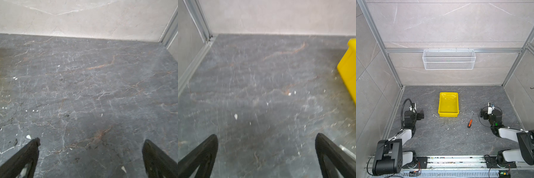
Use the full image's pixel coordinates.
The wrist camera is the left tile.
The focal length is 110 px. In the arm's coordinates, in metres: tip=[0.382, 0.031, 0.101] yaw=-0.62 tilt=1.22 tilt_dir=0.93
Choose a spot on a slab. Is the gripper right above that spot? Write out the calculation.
Slab: pixel (94, 87)
Spot straight below the gripper: (87, 163)
Gap right in the picture ≈ 0.014 m
Gap up in the picture ≈ 0.141 m
Picture right, in the arm's axes = (cos(yaw), sin(yaw)) = (cos(-0.62), sin(-0.62)) = (0.814, -0.581)
Picture up, in the arm's axes = (-sin(yaw), cos(yaw)) = (0.581, 0.814)
Move = gap right × picture right + gap up × picture up = 0.014 × (0.814, -0.581) + 0.141 × (0.581, 0.814) = (0.093, 0.107) m
New position = tip + move = (0.382, 0.031) + (0.093, 0.107) = (0.475, 0.138) m
Distance to move = √(0.093² + 0.107²) = 0.142 m
Lined up (within 0.02 m)? 0.142 ≥ 0.02, so no
